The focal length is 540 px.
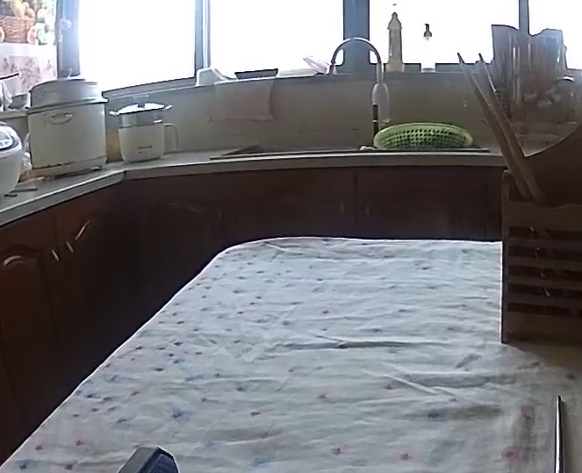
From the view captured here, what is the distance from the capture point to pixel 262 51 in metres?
2.181

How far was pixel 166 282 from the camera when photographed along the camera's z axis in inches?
61.98

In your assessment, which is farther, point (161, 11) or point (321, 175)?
point (161, 11)

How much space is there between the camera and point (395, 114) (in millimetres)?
1854

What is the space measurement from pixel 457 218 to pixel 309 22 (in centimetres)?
114.2

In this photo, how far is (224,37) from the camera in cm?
223.1

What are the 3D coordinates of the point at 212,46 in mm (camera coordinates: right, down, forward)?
(-357, -812, 2257)

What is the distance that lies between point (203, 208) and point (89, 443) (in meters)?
1.311

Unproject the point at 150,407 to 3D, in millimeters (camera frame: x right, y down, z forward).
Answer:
(-93, 106, 333)

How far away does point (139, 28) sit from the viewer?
2.203 metres

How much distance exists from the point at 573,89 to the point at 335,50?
0.885 metres

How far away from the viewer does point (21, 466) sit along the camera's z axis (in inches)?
10.65

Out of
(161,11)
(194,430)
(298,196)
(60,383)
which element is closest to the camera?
(194,430)

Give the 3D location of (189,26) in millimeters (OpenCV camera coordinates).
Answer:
(-466, -899, 2237)

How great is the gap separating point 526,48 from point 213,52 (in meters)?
1.266

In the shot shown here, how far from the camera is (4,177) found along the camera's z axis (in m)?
1.185

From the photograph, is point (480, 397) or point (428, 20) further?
point (428, 20)

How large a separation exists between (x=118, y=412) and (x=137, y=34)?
219.1 centimetres

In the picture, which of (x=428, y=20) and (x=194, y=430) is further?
(x=428, y=20)

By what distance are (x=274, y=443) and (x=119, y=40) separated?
7.395 feet

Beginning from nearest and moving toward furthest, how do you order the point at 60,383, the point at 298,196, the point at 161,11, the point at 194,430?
the point at 194,430, the point at 60,383, the point at 298,196, the point at 161,11

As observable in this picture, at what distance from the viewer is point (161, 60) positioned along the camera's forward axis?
2282 mm

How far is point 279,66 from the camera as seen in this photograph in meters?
2.165
